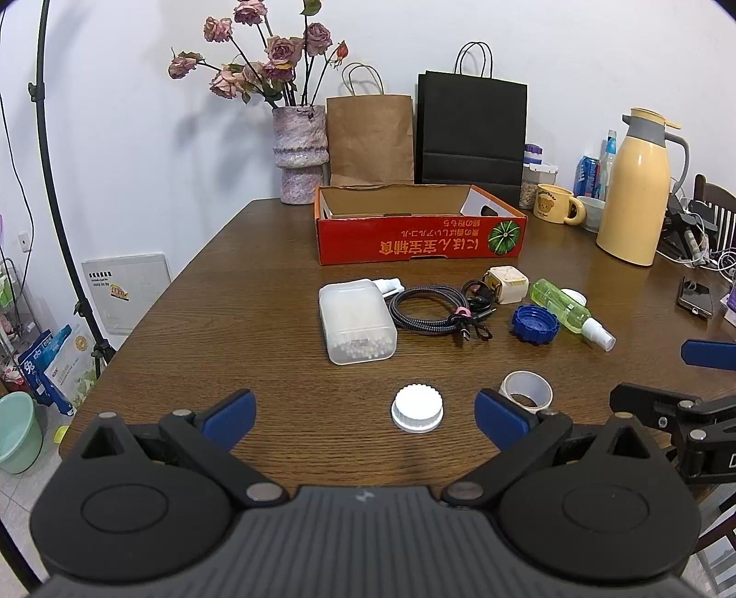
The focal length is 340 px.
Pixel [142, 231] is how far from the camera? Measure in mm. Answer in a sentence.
Pixel [142, 231] lies at roughly 923 millimeters from the camera.
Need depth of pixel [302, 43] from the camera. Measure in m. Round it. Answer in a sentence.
Pixel [302, 43] sits 0.53 meters from the camera.
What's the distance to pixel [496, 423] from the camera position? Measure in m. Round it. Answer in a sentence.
The estimated depth of pixel [496, 423] from the camera is 0.12 meters.
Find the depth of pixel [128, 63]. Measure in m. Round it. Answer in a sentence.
The range from the camera to pixel [128, 63] is 0.63 meters.
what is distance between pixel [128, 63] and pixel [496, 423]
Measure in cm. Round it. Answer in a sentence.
The real-world distance between pixel [128, 63] and pixel [496, 423] is approximately 118 centimeters.
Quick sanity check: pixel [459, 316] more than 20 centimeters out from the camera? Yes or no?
Yes
